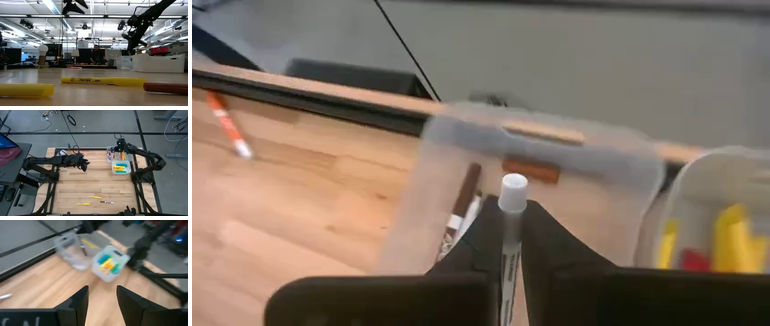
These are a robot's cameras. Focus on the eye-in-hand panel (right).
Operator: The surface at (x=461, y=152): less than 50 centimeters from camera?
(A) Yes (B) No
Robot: A
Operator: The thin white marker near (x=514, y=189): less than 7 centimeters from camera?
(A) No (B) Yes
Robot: A
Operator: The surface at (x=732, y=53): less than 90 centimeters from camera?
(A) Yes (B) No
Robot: B
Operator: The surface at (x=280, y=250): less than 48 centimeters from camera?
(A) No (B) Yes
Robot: B
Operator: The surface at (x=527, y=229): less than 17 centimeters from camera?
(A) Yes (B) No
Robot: A
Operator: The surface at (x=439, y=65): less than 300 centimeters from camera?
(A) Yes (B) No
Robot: A
